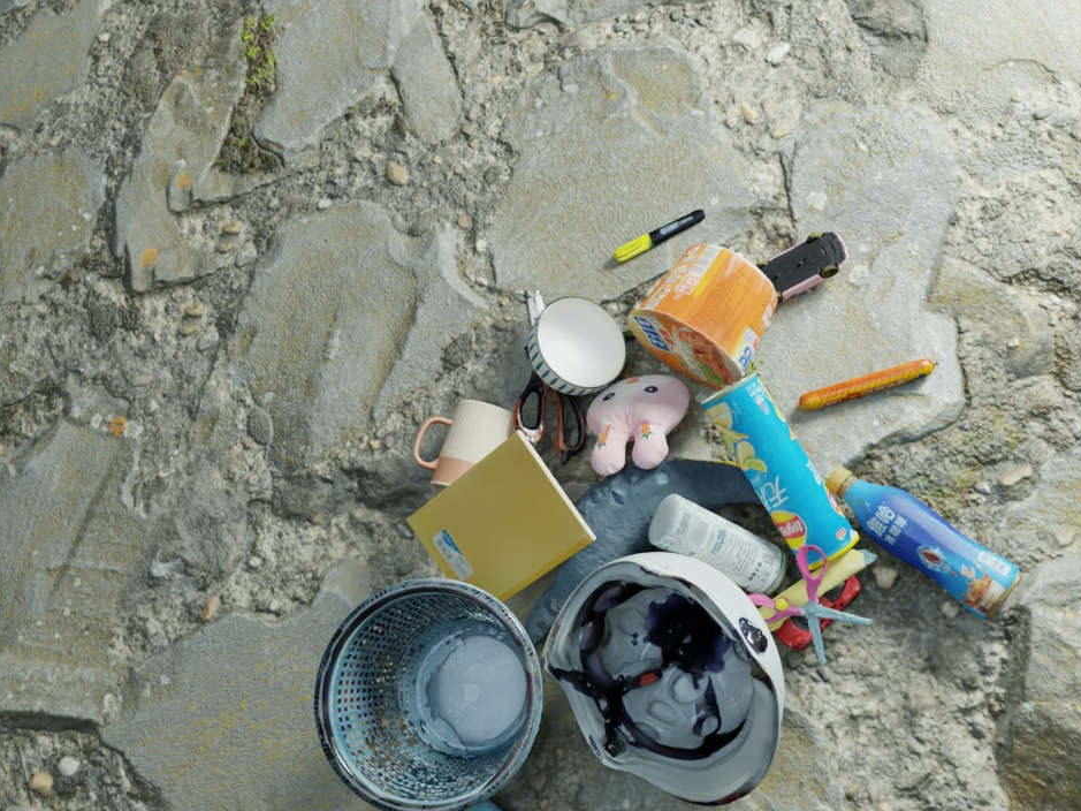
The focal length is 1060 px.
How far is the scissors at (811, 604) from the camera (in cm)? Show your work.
Edge pixels: (748, 597), (875, 555)
Real size parallel to the image plane ≈ 13.9 cm
Size in pixels = √((875 − 748)² + (597 − 555)²) = 134 px
Distance from the camera = focal length × real size ÷ size in pixels = 1060 × 13.9 ÷ 134 = 110.0 cm
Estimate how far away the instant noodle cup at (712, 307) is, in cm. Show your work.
Edge pixels: (745, 258), (673, 369)
Real size parallel to the image plane ≈ 15.0 cm
Size in pixels = √((745 − 673)² + (369 − 258)²) = 132 px
Distance from the camera = focal length × real size ÷ size in pixels = 1060 × 15.0 ÷ 132 = 120.5 cm
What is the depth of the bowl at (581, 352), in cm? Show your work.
Edge pixels: (525, 347), (625, 347)
Real size parallel to the image plane ≈ 11.7 cm
Size in pixels = 625 − 525 = 100 px
Distance from the camera = focal length × real size ÷ size in pixels = 1060 × 11.7 ÷ 100 = 124.0 cm
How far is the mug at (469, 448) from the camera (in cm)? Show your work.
Edge pixels: (420, 465), (497, 406)
Real size parallel to the image plane ≈ 11.5 cm
Size in pixels = √((497 − 420)² + (465 − 406)²) = 97 px
Distance from the camera = focal length × real size ÷ size in pixels = 1060 × 11.5 ÷ 97 = 125.7 cm
